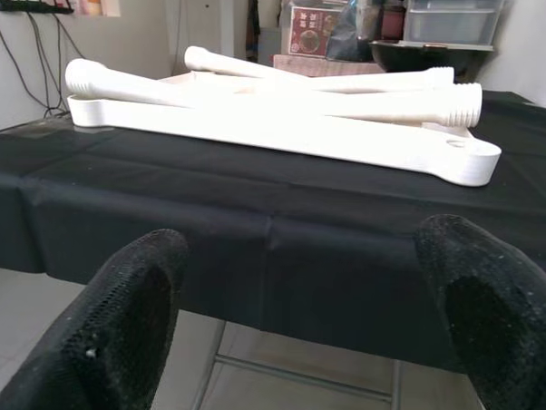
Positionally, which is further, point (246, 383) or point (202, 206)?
point (246, 383)

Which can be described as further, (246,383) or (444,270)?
(246,383)

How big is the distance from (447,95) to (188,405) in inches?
30.84

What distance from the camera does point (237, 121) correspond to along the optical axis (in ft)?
1.434

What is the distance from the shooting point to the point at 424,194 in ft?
1.140

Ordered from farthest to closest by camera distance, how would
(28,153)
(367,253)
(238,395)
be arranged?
1. (238,395)
2. (28,153)
3. (367,253)

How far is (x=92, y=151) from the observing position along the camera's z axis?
0.392 metres

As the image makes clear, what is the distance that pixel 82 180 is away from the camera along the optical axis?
1.045 feet

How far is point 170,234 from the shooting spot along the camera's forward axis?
9.3 centimetres

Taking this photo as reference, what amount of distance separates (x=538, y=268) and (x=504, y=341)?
0.015 meters

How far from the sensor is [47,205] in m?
0.304

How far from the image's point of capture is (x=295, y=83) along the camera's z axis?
0.702 meters

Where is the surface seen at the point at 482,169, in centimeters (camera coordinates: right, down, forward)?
(21.3, -3.7, 37.0)

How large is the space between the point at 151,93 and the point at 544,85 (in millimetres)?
879

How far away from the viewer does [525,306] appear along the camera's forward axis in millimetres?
61

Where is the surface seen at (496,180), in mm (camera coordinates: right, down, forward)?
(241, -27, 392)

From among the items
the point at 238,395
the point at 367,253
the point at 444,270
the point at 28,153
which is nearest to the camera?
the point at 444,270

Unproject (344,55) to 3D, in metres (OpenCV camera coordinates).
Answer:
(0.281, -0.590, 1.429)

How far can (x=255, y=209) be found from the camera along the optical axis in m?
0.292

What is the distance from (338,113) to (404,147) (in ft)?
0.294

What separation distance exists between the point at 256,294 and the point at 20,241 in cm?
21.6

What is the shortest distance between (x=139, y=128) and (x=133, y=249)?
429mm

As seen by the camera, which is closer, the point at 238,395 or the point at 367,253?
the point at 367,253
